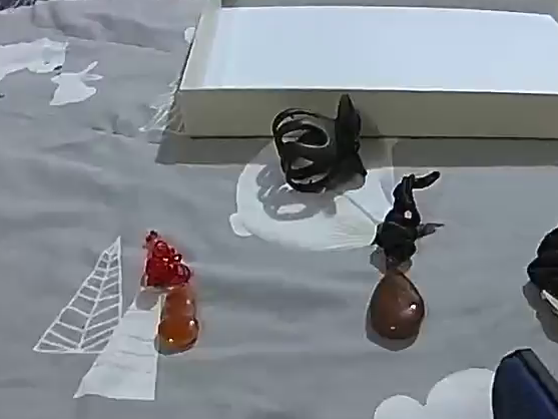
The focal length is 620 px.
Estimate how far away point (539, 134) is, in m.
0.366
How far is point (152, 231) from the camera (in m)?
0.316
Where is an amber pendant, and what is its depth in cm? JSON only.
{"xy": [398, 306], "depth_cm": 26.3}
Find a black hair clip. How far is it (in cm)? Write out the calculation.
Position in the image: (321, 151)
Opposite edges: (278, 158), (360, 135)
Span in the image = sqrt((360 - 278)^2 + (158 - 135)^2) = 85 px
True span: about 4.7 cm
Depth = focal length * true span / span in the image = 620 * 4.7 / 85 = 34.3 cm
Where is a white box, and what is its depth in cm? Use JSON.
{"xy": [432, 52], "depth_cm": 47.1}
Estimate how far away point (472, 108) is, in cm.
35.8
